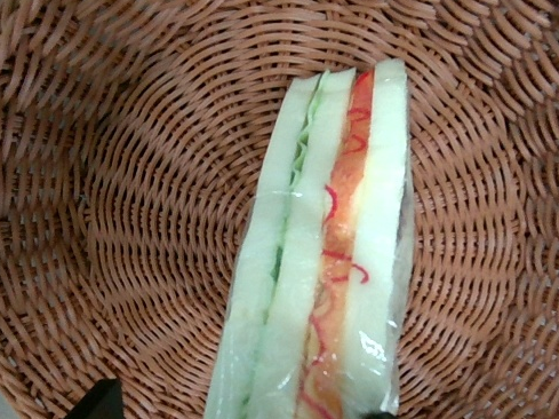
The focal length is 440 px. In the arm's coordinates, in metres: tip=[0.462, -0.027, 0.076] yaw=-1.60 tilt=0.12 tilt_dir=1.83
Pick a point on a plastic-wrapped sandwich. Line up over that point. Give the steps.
Plastic-wrapped sandwich: pixel (304, 365)
Spot straight below the gripper: (256, 388)
Offset right in the picture ≈ 0.019 m
Offset up in the picture ≈ 0.019 m
Picture right, in the arm's axes = (cos(yaw), sin(yaw)) = (cos(-1.60), sin(-1.60)) = (-0.029, -1.000)
Picture up, in the arm's axes = (-sin(yaw), cos(yaw)) = (1.000, -0.029)
Move = offset right * picture right + offset up * picture up = 0.019 * (-0.029, -1.000) + 0.019 * (1.000, -0.029) = (0.018, -0.020) m
Goal = tip + move = (0.462, -0.027) + (0.018, -0.020) = (0.480, -0.047) m
Length of the move = sqrt(0.018^2 + (-0.020)^2) = 0.027 m
Lined up before moving (within 0.02 m)? 0.027 >= 0.02, so no
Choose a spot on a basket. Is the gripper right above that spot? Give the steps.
Basket: pixel (121, 92)
Spot straight below the gripper: (256, 388)
Offset right in the picture ≈ -0.073 m
Offset up in the picture ≈ 0.115 m
Picture right, in the arm's axes = (cos(yaw), sin(yaw)) = (cos(-1.60), sin(-1.60)) = (-0.029, -1.000)
Picture up, in the arm's axes = (-sin(yaw), cos(yaw)) = (1.000, -0.029)
Move = offset right * picture right + offset up * picture up = -0.073 * (-0.029, -1.000) + 0.115 * (1.000, -0.029) = (0.117, 0.070) m
Goal = tip + move = (0.462, -0.027) + (0.117, 0.070) = (0.579, 0.043) m
Length of the move = sqrt(0.117^2 + 0.070^2) = 0.136 m
Lined up (within 0.02 m)? 0.136 >= 0.02, so no
